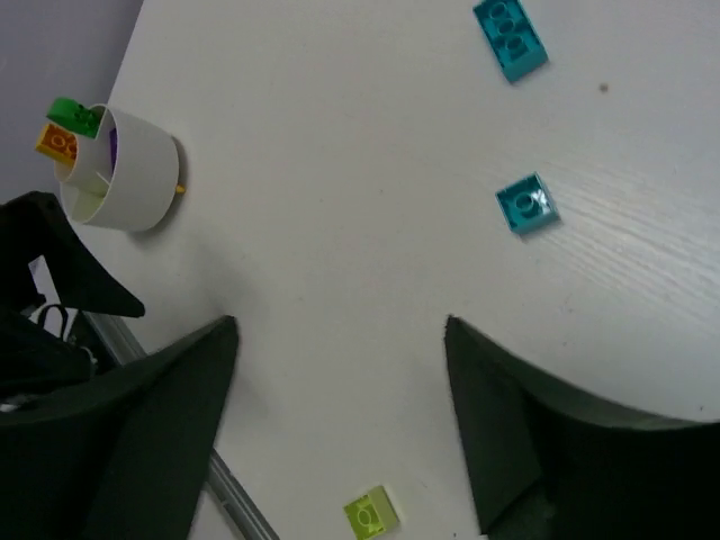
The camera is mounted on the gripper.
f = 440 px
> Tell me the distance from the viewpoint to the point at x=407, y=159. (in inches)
approximately 15.3 inches
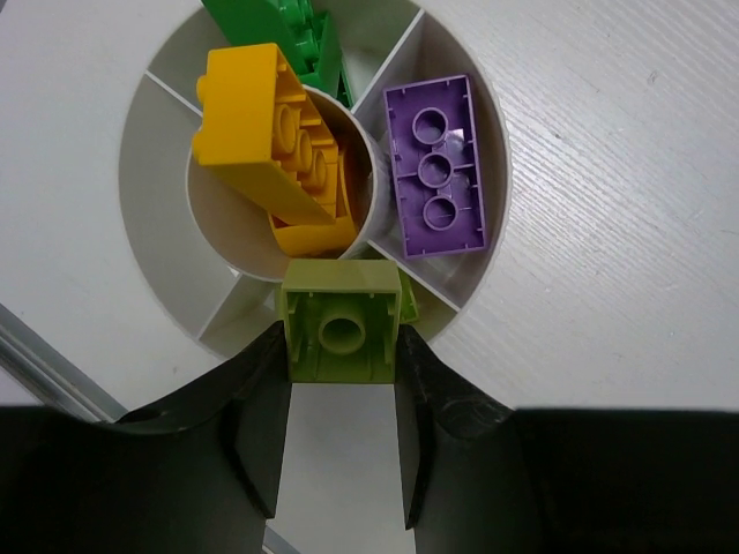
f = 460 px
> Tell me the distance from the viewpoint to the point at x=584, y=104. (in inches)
approximately 9.1 inches
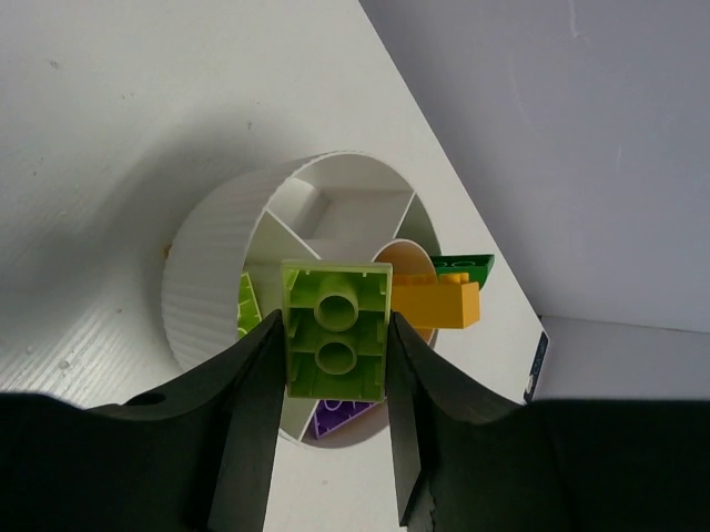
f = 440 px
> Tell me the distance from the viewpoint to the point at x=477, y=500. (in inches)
approximately 2.0 inches
